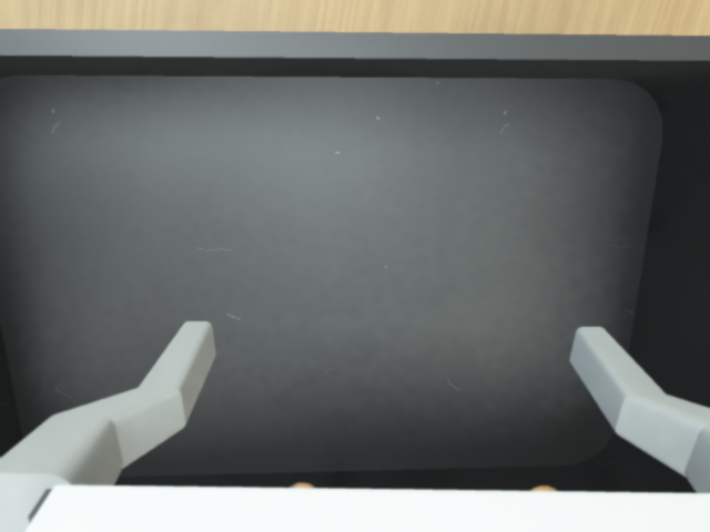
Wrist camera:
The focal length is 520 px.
Where along the depth axis is the bin at pixel <357, 246>, counting from the camera? Measure in centimetres. Answer in JSON. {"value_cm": 20.2}
Estimate the true distance between the point at <325, 207> and the point at <302, 423>. Measure in centimetres. Answer in JSON. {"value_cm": 9.4}
How far does the point at <302, 423> lie from the point of view of this shot? Measure in centimetres. Answer in JSON. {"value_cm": 22.2}
How far does the point at <484, 334> lie from the point of view of this shot? Measure in centimetres. Answer in JSON. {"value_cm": 21.4}
Distance from camera to the point at <12, 423>: does it exceed 12cm? Answer in JSON. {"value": true}
If I'm looking through this camera, how far away is the point at <407, 364>? Measure in centimetres. Answer in JSON. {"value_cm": 21.7}
The point at <554, 256> closer than 50cm to the lens? Answer in JSON. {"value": true}
